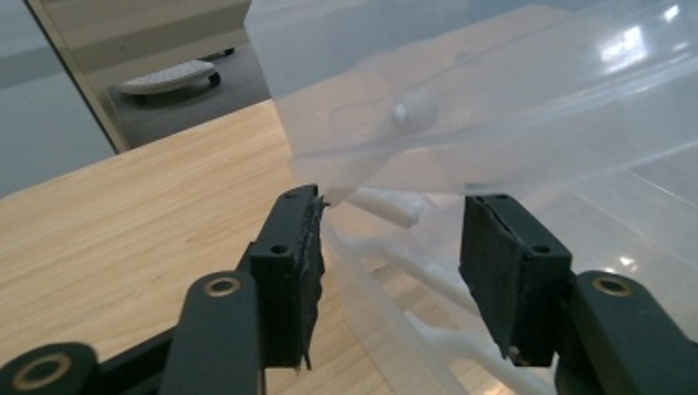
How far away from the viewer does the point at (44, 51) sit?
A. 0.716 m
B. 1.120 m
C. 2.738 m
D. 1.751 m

B

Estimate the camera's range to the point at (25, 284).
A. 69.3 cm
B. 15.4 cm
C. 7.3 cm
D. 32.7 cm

D

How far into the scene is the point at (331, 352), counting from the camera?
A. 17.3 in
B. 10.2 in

B

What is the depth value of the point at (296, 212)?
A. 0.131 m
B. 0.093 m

B

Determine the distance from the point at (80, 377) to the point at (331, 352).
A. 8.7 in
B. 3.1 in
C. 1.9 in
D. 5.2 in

A

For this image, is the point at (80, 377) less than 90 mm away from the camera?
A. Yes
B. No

A

